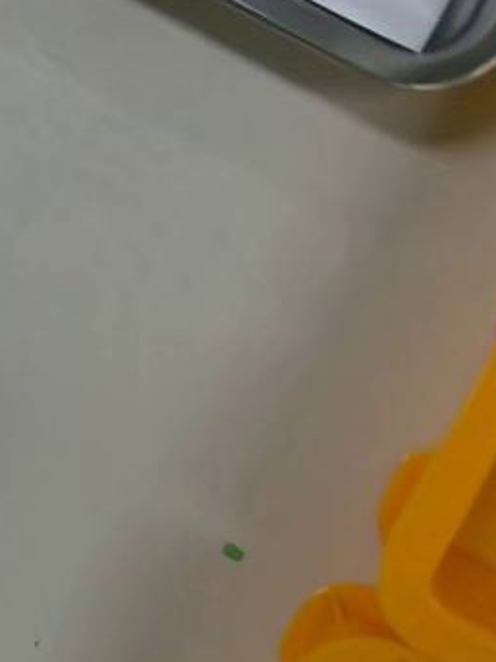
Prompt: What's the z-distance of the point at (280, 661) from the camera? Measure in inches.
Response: Approximately 11.0 inches.

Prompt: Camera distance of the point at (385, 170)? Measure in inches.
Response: Close to 10.8 inches.

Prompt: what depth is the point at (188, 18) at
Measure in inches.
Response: Estimated at 10.9 inches.

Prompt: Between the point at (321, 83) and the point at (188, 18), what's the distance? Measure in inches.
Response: I get 2.1 inches.

